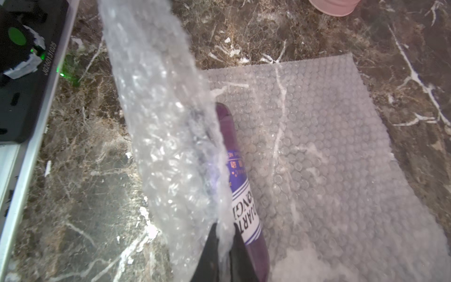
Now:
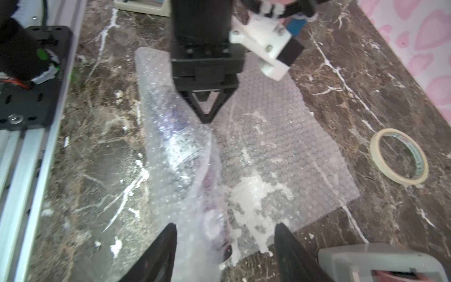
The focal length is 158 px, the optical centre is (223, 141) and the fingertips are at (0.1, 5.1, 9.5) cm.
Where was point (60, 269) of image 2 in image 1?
out of view
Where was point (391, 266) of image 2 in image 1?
out of view
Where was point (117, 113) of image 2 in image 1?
[119, 131]
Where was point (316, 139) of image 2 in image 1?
[398, 199]
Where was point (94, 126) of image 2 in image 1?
[87, 148]
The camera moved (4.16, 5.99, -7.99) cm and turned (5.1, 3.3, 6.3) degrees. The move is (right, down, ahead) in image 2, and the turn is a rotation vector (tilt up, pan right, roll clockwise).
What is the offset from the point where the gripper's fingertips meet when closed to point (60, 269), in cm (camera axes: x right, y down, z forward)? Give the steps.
Match in image 1: out of view, so can't triangulate
Depth by eye ≈ 17.7 cm
Right of the camera ≈ -18.4 cm
Down from the camera ≈ 13.4 cm
From the fingertips = (right, down, depth) − fingertips = (-18.4, 13.4, 17.7) − (0.1, 5.1, 9.5) = (-18.5, 8.3, 8.2) cm
Would closing now pinch that exact spot? no
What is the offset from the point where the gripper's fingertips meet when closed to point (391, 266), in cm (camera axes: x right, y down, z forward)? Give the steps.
Match in image 1: out of view, so can't triangulate
Depth by eye ≈ 17.2 cm
Right of the camera ≈ 18.4 cm
Down from the camera ≈ 12.7 cm
From the fingertips = (right, down, depth) − fingertips = (18.4, 12.7, 17.2) − (0.1, 5.1, 9.5) = (18.3, 7.6, 7.7) cm
Would closing now pinch that exact spot? no
